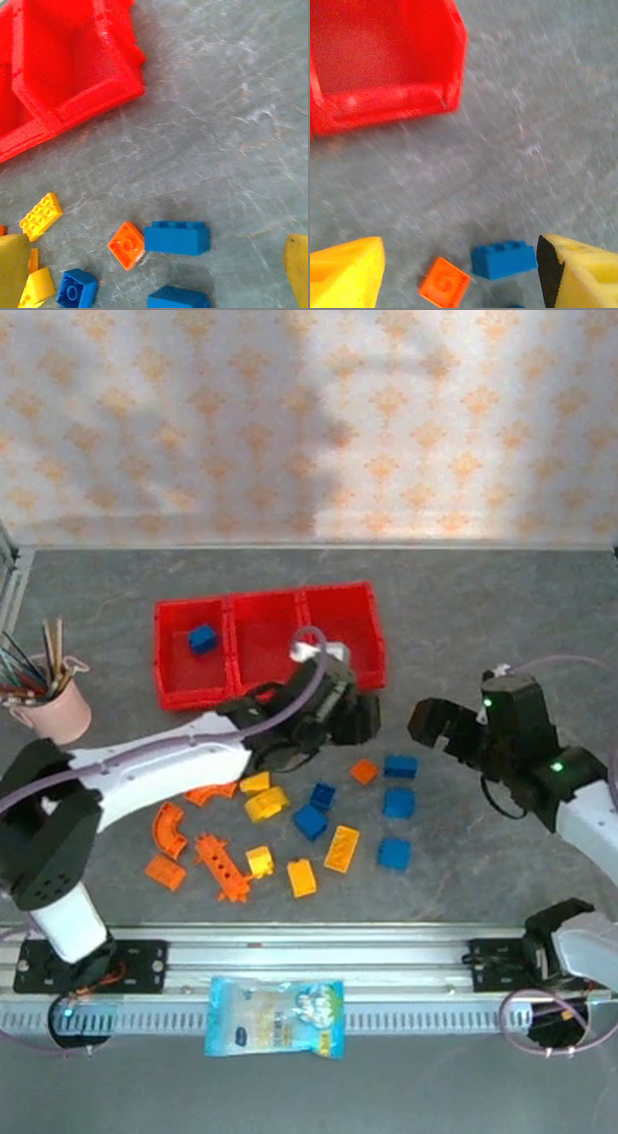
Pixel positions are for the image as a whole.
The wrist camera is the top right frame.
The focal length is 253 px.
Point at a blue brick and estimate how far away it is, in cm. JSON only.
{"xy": [503, 258], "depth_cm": 20.6}
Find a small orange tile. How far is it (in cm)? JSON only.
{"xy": [443, 283], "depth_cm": 20.4}
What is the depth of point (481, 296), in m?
0.223
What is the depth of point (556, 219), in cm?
27.7
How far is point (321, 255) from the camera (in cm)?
7.6
